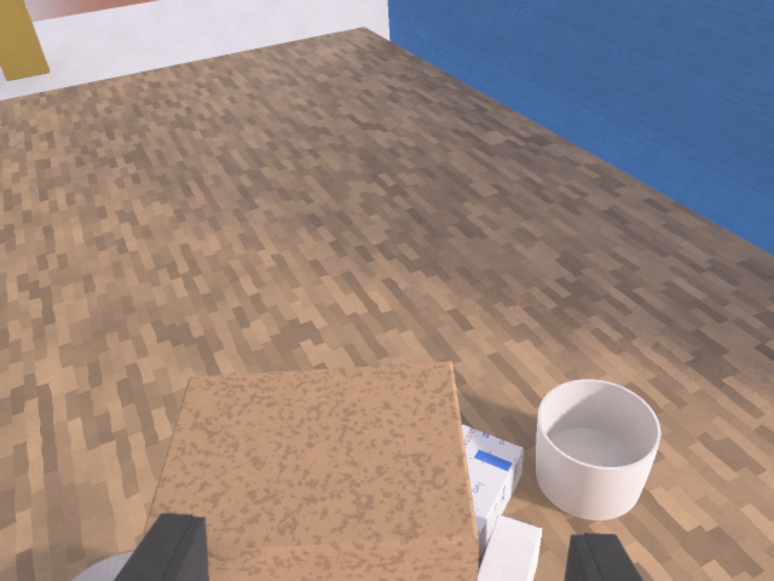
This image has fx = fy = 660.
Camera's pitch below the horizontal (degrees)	37
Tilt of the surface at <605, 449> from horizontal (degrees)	0
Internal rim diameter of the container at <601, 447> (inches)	2.4
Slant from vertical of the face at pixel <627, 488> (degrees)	3
